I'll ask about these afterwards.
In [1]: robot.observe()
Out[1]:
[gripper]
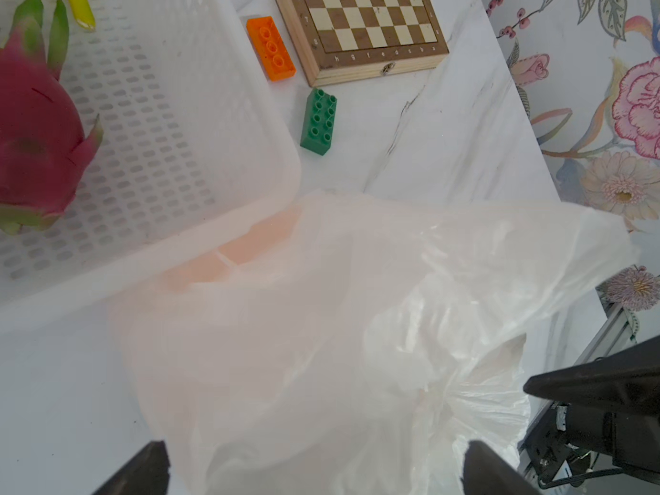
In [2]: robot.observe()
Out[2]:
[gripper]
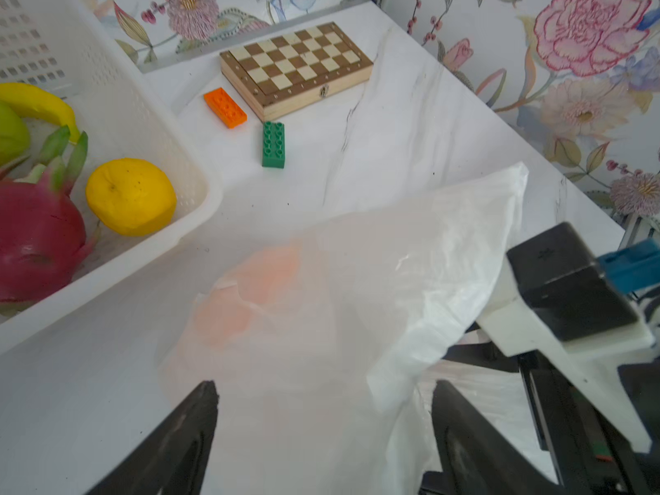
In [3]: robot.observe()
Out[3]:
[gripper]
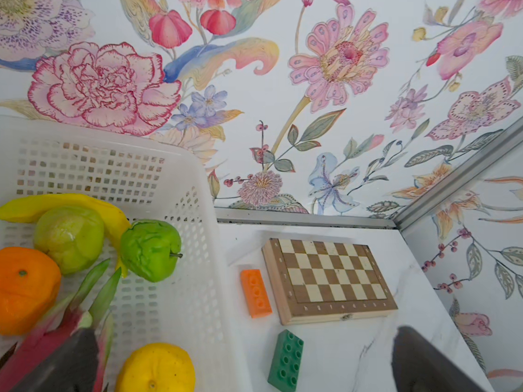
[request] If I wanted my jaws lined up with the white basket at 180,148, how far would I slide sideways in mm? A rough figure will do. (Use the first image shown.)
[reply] left 128 millimeters
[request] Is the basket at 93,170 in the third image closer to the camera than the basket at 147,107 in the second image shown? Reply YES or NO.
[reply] NO
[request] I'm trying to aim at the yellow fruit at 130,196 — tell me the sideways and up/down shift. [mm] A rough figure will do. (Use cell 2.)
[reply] left 184 millimeters, then up 3 millimeters
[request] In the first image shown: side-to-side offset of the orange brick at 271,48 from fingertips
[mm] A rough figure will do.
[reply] left 46 millimeters
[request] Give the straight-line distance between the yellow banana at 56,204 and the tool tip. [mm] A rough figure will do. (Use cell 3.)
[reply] 356 millimeters
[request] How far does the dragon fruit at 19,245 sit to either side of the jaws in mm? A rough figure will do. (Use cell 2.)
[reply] left 241 millimeters
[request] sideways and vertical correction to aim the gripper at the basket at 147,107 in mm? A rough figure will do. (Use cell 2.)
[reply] left 178 millimeters, then up 74 millimeters
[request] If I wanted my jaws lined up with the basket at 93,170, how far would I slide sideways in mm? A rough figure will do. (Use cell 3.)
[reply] left 193 millimeters
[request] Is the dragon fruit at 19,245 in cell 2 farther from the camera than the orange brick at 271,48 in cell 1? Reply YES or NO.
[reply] NO
